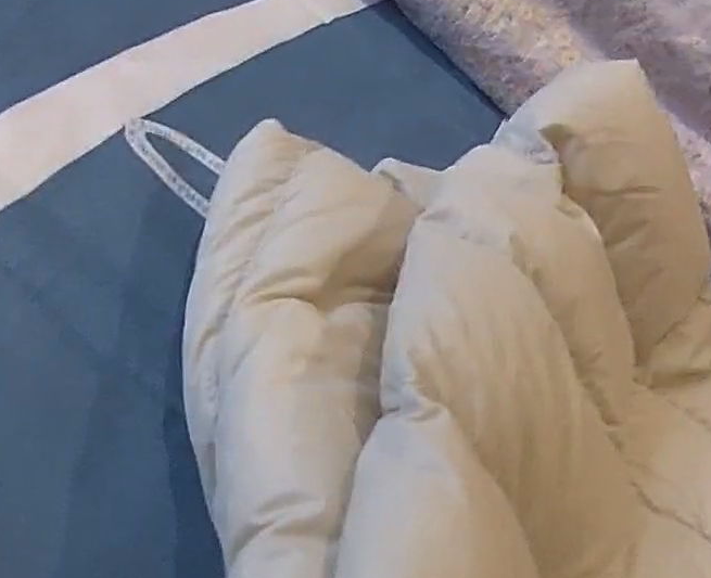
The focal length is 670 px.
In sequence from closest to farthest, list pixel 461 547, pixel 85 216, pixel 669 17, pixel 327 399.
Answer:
pixel 461 547, pixel 327 399, pixel 85 216, pixel 669 17

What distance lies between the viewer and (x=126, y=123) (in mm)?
196

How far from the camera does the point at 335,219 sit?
13.9 cm

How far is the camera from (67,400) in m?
0.136

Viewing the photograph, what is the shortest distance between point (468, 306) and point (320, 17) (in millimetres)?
255

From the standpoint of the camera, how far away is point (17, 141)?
169mm

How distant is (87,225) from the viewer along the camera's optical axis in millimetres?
167

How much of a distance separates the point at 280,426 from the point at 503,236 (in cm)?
5.4

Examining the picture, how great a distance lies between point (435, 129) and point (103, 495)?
24.0cm

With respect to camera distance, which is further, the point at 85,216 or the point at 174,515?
the point at 85,216

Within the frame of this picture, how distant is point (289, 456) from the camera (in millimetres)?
104

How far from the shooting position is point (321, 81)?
10.99 inches

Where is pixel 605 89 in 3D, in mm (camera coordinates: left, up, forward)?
(-60, 53, 155)

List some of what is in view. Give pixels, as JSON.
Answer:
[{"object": "jacket", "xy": [504, 456]}]

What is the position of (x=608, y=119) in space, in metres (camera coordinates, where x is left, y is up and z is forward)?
(-0.060, 0.044, 0.152)

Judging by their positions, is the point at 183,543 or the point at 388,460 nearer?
the point at 388,460

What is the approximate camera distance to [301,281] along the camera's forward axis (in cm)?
13.2
